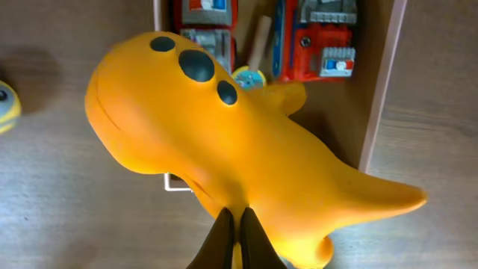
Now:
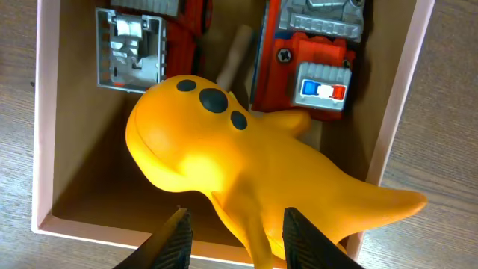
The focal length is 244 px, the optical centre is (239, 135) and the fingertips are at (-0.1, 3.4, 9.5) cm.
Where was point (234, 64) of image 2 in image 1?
[261, 48]
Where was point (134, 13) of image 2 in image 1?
[205, 28]
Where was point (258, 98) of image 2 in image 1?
[284, 72]
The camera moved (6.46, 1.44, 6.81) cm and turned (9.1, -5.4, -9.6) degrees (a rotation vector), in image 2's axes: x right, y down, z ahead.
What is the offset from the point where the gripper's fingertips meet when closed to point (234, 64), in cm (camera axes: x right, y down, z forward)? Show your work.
Match in image 1: (261, 48)
Lens distortion: small
With the camera's turn undone = (261, 48) rotated by (-9.1, 5.4, 9.6) degrees = (294, 95)
Shift in x = 294 - 234 = 60 px
Pixels from centre = 294 - 239 = 55 px
Depth = (focal length * move right - pixels from centre * move ahead) / shift = (244 * 6.46 - 55 * 6.81) / 60 = (1576.24 - 374.55) / 60 = 1201.69 / 60 = 20.0 cm
Right of the camera = (x - centre x) * depth / focal length = (234 - 239) * 20.0 / 244 = -0.4 cm
Down from the camera = (y - centre y) * depth / focal length = (64 - 135) * 20.0 / 244 = -5.8 cm
Offset = (right, down, depth) - fingertips = (-0.4, -5.8, 20.0) - (-0.1, 3.4, 9.5) = (-0.3, -9.2, 10.5) cm
Is that point where the fingertips would close? no
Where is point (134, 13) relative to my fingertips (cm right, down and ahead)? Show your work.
Match in image 1: (205, 28)
Lens distortion: small
With the camera's turn undone = (205, 28) rotated by (-9.1, 5.4, 9.6) degrees = (243, 70)
Shift in x = 243 - 134 = 109 px
Pixels from centre = 243 - 239 = 4 px
Depth = (focal length * move right - pixels from centre * move ahead) / shift = (244 * 6.46 - 4 * 6.81) / 109 = (1576.24 - 27.24) / 109 = 1549 / 109 = 14.2 cm
Right of the camera = (x - centre x) * depth / focal length = (134 - 239) * 14.2 / 244 = -6.1 cm
Down from the camera = (y - centre y) * depth / focal length = (13 - 135) * 14.2 / 244 = -7.1 cm
Offset = (right, down, depth) - fingertips = (-6.1, -7.1, 14.2) - (-0.1, 3.4, 9.5) = (-6.0, -10.5, 4.7) cm
Is that point where the fingertips would close? no
